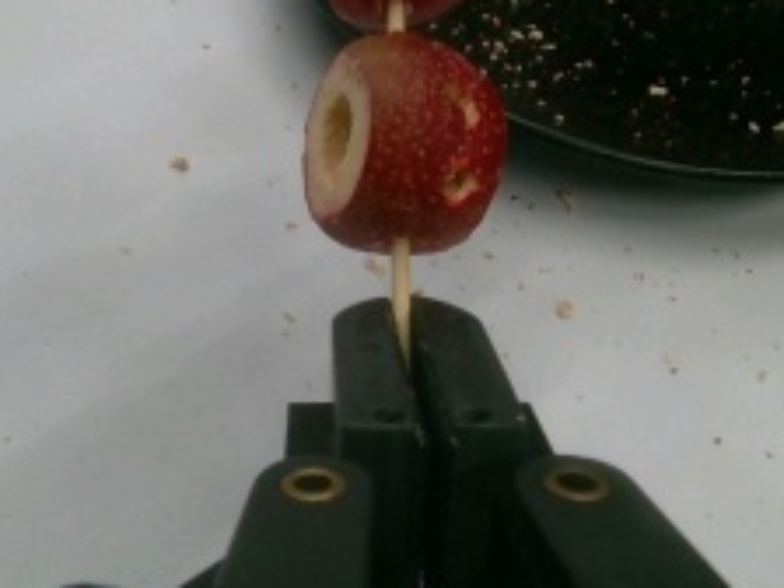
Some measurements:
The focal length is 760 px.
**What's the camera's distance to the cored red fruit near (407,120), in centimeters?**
8.1 centimeters.

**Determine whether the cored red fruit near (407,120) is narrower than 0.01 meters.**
No.

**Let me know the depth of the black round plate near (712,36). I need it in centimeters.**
23.1 centimeters.

